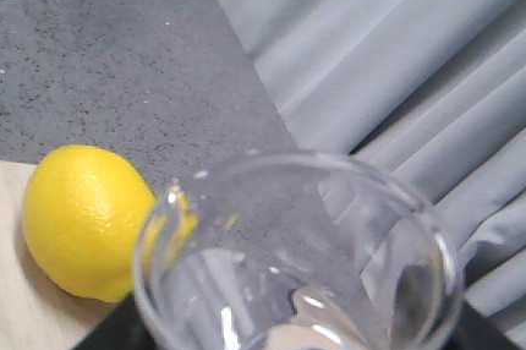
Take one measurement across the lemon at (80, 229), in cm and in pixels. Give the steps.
Physical span ≈ 7.3 cm
Opposite edges: (65, 288), (101, 149)
Span in the image = √((101 - 65)² + (288 - 149)²) = 144 px
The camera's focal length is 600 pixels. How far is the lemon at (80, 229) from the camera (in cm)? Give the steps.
Depth = focal length × physical span / span in the image = 600 × 7.3 / 144 = 30.4 cm
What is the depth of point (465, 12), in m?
0.604
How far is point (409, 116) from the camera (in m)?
0.642
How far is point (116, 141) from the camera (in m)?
0.463
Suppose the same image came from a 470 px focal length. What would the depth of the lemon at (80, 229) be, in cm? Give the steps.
Depth = focal length × physical span / span in the image = 470 × 7.3 / 144 = 23.8 cm
